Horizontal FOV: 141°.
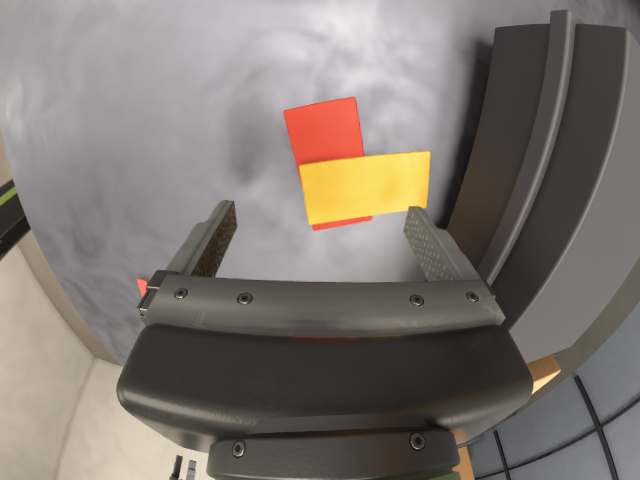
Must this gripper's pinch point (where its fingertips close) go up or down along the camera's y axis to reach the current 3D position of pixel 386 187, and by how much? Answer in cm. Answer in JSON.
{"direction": "up", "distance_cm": 2.5}

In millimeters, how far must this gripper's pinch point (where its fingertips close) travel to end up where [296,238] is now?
64

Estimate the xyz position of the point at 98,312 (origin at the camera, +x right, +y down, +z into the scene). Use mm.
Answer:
(-342, 112, 287)

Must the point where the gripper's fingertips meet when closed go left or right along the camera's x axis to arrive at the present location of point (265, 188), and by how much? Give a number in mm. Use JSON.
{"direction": "left", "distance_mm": 43}

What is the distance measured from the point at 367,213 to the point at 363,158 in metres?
0.046

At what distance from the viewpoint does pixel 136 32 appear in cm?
11.1

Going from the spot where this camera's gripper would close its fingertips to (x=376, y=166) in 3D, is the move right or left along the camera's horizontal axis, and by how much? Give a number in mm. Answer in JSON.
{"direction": "right", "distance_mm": 40}

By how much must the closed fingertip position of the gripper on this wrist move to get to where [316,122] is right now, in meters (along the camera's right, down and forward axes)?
(-0.004, -0.064, 0.001)

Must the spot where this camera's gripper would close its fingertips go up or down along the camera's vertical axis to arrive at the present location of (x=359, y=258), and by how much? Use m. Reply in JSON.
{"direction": "down", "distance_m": 0.032}

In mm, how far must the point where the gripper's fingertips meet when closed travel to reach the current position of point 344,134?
60

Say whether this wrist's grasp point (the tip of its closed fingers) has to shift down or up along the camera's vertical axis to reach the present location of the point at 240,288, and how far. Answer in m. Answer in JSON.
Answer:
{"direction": "down", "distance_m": 0.030}

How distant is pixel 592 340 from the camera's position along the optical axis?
1.266m

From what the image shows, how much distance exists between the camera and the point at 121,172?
0.174 metres

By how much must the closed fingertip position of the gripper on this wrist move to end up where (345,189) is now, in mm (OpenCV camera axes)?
(18, -22, 26)

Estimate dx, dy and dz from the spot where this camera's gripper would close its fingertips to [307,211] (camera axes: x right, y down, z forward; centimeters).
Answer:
(-1.1, -0.6, 3.4)

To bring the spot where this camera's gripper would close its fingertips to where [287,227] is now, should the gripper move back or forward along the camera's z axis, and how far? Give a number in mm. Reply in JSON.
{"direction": "forward", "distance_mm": 52}

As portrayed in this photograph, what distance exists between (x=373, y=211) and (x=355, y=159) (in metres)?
0.046

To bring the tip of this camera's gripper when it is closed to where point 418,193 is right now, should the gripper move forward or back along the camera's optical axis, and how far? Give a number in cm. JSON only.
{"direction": "forward", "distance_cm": 3.3}

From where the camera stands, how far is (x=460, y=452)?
46.6 centimetres

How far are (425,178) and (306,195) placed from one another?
0.094 meters
